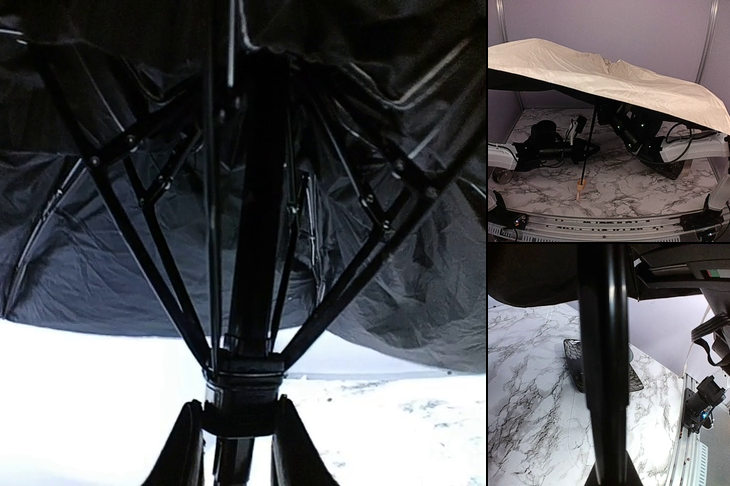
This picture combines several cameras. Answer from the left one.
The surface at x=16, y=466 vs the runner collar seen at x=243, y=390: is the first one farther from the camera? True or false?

true

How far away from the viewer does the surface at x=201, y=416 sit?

8.4 centimeters

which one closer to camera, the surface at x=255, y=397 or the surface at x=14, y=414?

the surface at x=255, y=397

